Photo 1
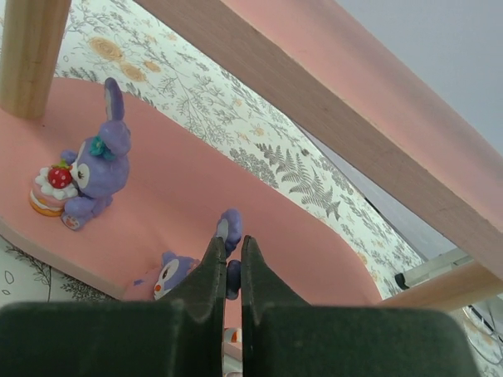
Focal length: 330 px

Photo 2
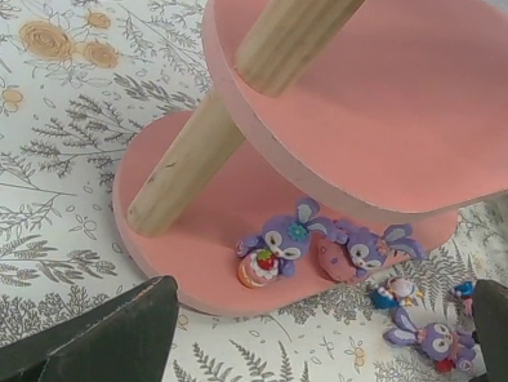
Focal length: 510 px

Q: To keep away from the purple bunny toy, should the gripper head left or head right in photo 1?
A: right
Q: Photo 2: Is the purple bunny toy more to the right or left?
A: right
